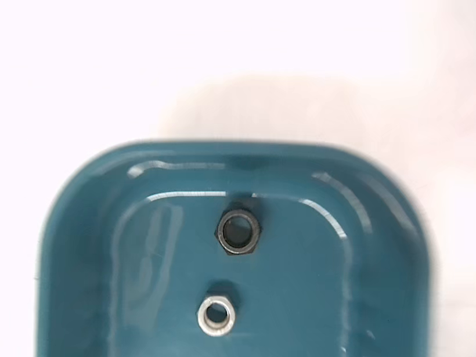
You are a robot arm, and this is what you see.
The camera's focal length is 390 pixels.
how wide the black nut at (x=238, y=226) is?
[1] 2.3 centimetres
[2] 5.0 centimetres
1

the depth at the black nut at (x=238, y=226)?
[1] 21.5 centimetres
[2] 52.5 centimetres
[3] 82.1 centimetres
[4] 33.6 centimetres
1

